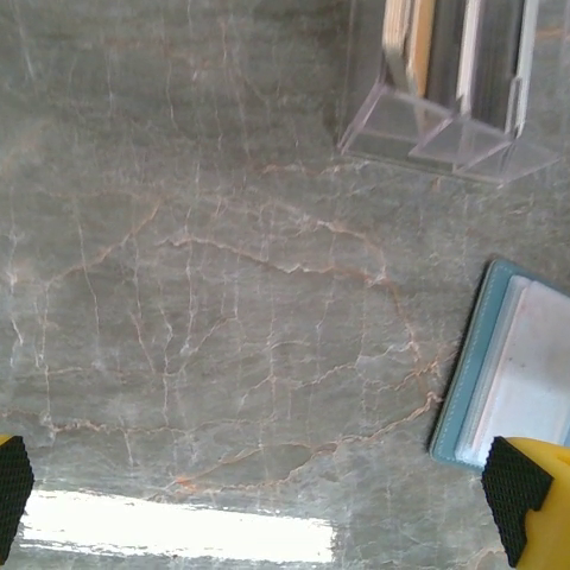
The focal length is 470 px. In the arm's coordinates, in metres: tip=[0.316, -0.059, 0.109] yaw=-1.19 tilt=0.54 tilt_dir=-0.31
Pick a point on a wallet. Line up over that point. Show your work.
Wallet: at (545, 353)
Where the gripper would land: (170, 364)
Gap right in the picture ≈ 0.188 m
Gap up in the picture ≈ -0.009 m (measured parallel to the ground, though from here the point appears above the landing spot)
Picture right, in the arm's axes = (cos(yaw), sin(yaw)) = (cos(-1.19), sin(-1.19)) = (0.372, -0.928)
Picture up, in the arm's axes = (-sin(yaw), cos(yaw)) = (0.928, 0.372)
Move = gap right × picture right + gap up × picture up = 0.188 × (0.372, -0.928) + (-0.009) × (0.928, 0.372) = (0.062, -0.178) m
New position = tip + move = (0.316, -0.059) + (0.062, -0.178) = (0.378, -0.237) m
Length of the move = √(0.062² + (-0.178)²) = 0.188 m
Already lined up (within 0.02 m)? 0.188 ≥ 0.02, so no
